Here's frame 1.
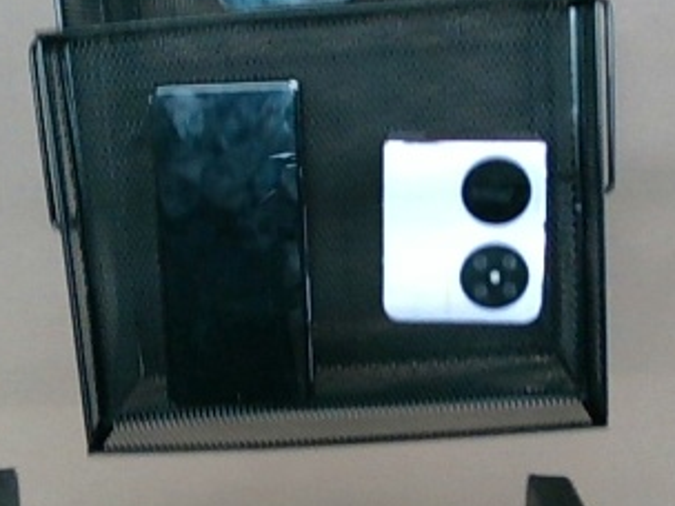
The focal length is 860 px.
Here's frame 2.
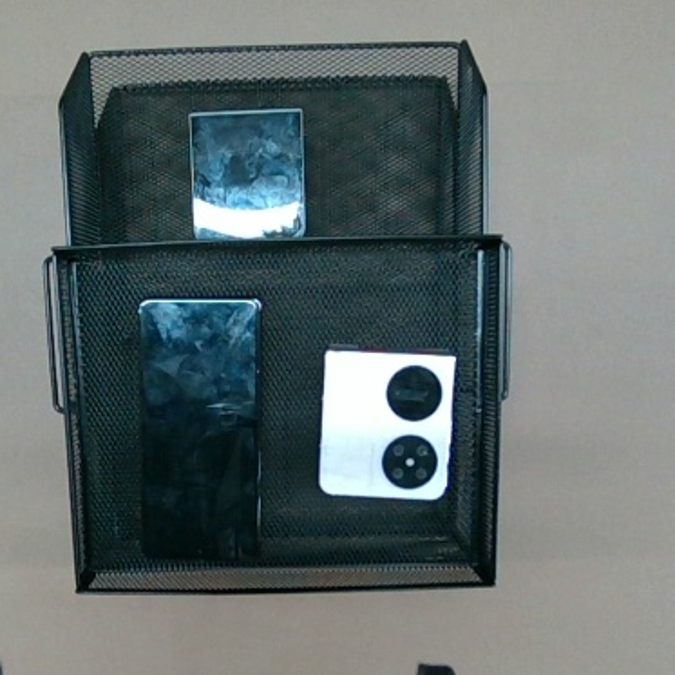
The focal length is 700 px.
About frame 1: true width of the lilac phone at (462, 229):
75 mm
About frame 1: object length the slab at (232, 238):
158 mm
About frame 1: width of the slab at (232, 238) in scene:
69 mm
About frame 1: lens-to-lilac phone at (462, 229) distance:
396 mm
